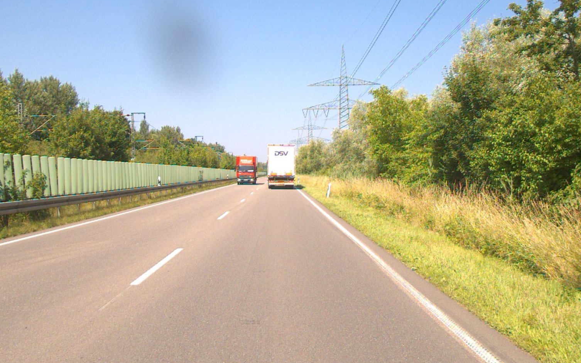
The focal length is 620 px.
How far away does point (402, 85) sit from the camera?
1986 inches

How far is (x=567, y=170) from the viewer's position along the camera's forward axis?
16.5m

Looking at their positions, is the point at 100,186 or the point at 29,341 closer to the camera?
the point at 29,341

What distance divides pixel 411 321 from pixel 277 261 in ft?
14.9

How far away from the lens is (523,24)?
2183cm

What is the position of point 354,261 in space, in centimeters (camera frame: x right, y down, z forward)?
(113, 134, 1100)

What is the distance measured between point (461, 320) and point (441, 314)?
0.32 metres

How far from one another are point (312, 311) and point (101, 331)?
90.4 inches

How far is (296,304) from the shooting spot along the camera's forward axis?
738 cm

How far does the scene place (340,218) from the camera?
21.3m

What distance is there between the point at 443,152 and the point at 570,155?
10318mm

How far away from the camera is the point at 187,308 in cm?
718

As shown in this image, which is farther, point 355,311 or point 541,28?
point 541,28

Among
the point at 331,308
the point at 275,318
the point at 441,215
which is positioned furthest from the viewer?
the point at 441,215

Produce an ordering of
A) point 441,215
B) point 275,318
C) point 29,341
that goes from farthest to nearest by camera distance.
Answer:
point 441,215 > point 275,318 > point 29,341

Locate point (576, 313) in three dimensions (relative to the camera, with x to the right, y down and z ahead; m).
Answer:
(3.22, 1.42, 7.00)

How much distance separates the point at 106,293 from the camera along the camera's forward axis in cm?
795

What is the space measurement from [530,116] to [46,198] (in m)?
14.2

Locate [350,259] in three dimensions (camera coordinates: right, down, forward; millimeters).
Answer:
(1090, 1346, 11384)

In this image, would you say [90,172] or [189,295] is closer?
[189,295]

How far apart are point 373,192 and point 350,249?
16.7 meters

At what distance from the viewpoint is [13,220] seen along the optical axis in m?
17.7

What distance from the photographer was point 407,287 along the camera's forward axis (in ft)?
28.0
